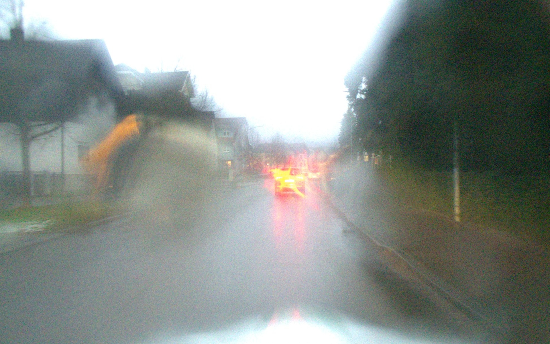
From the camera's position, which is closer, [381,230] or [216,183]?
[381,230]

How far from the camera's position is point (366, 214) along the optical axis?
1465 centimetres

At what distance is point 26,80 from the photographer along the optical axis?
16.4 meters

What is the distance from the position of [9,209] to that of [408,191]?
13.7m

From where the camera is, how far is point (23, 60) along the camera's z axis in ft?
53.6

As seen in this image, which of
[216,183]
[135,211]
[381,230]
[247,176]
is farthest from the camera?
[247,176]

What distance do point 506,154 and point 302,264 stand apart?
4780 mm

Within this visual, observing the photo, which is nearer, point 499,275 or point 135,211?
point 499,275

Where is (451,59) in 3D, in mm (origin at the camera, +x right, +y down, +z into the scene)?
(2981, -1820, 8032)

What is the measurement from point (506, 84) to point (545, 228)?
8.55 ft

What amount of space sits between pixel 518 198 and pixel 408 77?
5.66 metres

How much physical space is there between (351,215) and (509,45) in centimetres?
834

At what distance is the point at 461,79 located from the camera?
7.84 meters

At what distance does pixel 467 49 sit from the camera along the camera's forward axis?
24.9ft

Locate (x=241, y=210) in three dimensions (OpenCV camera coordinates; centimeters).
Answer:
(-146, 148, 1748)

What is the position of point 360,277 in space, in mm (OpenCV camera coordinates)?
(1161, 1483, 6642)

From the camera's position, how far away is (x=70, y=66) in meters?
17.1

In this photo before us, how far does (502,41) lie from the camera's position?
21.9 ft

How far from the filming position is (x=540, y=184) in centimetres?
812

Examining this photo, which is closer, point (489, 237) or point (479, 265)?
point (479, 265)

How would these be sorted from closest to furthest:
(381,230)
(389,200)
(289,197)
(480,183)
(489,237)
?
(489,237) → (480,183) → (381,230) → (389,200) → (289,197)

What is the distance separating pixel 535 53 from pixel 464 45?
1488mm

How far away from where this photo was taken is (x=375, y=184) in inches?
897
